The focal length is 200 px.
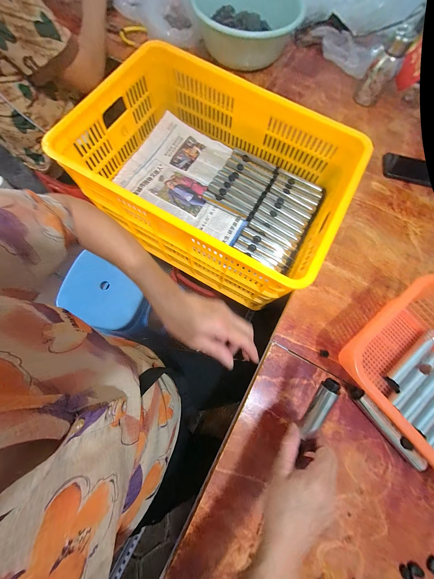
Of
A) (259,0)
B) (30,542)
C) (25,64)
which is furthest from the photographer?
(259,0)

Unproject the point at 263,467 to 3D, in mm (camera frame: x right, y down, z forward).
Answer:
(78, 301, 331)

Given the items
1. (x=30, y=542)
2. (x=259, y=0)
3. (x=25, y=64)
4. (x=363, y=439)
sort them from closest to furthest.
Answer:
(x=30, y=542) → (x=363, y=439) → (x=25, y=64) → (x=259, y=0)

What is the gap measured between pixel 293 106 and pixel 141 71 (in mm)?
389

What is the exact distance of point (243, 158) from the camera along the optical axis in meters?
0.59

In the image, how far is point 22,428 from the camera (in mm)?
147

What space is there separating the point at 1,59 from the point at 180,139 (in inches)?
16.07

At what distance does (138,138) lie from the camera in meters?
0.59

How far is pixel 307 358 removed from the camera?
0.39 m

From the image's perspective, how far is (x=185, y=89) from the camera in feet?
1.79

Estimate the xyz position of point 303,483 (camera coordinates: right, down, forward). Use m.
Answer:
(0.104, 0.236, 0.237)

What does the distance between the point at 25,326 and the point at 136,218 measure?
35.4cm

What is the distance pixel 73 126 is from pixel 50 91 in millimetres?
259

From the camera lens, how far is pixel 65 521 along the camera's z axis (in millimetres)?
174

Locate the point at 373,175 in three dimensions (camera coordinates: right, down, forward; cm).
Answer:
(39.2, -28.4, 48.9)

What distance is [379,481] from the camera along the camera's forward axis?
33.9 cm

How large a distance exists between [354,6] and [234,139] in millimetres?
586

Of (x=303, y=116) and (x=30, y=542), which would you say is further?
(x=303, y=116)

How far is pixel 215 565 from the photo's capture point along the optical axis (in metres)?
0.30

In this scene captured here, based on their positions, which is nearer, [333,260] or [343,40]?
[333,260]

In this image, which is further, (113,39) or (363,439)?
(113,39)

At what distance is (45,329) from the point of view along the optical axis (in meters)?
0.20

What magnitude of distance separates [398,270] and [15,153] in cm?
108.7
